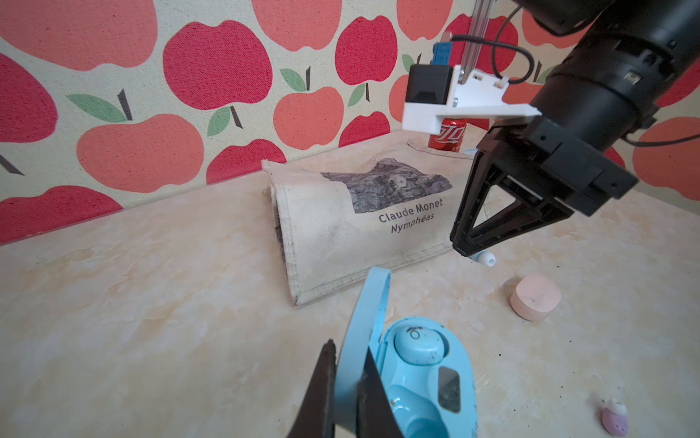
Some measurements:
### I wonder if the spot at (244, 279) is further away from the camera than the spot at (425, 46). Return a boolean.
false

### I wonder if the spot at (233, 323) is further away from the camera than the spot at (605, 243). Return a boolean.
false

### I wonder if the spot at (135, 235) is further away from the camera than the spot at (326, 240). Return a boolean.
true

### depth from camera for the spot at (354, 206)
Use mm.
327 millimeters

### The spot at (233, 323) and the spot at (425, 46): distance (mm)?
768 millimeters

### Tell me the distance between the spot at (244, 279) and the spot at (605, 243). Use mm.
562 millimeters

